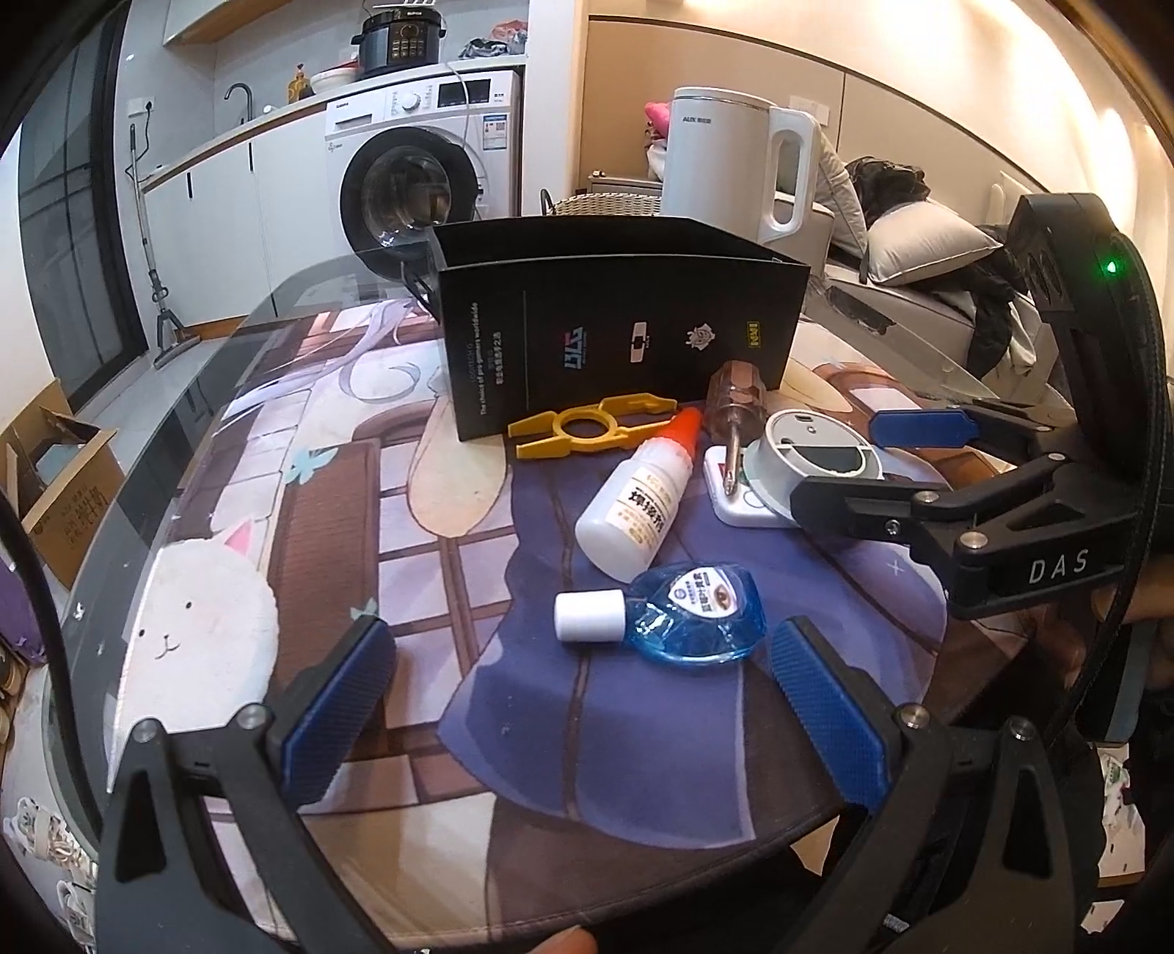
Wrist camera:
Query: In the real world, how wide is the white glue bottle located at (621, 528)?
Result: 2.4 centimeters.
Query: Depth reading at the white glue bottle located at (621, 528)?
Result: 12.6 centimeters.
Query: How far is the orange cap from where the picture was taken?
Result: 16.9 centimeters.
Query: How far would I have to move to get from the white glue bottle located at (621, 528) to the black box located at (556, 312) in a straight line?
Result: 8.9 centimeters.
Query: Say which is more distant from the camera: the blue eye-drop bottle located at (687, 614) or the white electric kettle.
Result: The white electric kettle.
